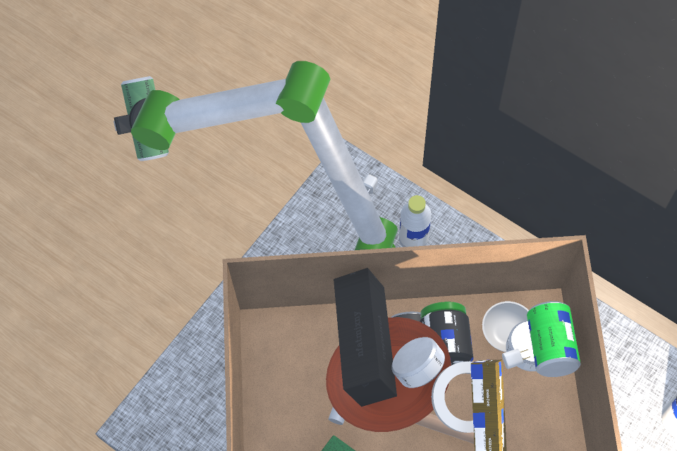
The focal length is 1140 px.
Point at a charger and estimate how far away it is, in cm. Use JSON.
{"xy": [370, 183], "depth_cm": 213.6}
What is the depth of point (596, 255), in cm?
272.5
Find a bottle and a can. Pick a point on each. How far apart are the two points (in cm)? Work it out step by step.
Bottle: at (415, 223), depth ≈ 200.7 cm
Can: at (418, 362), depth ≈ 181.9 cm
Offset across the image ≈ 22.4 cm
Depth offset = 200.7 - 181.9 = 18.8 cm
Distance = √(offset across the image² + depth offset²) = √(22.4² + 18.8²) = 29.2 cm
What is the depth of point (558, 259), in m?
1.95
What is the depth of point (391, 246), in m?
2.00
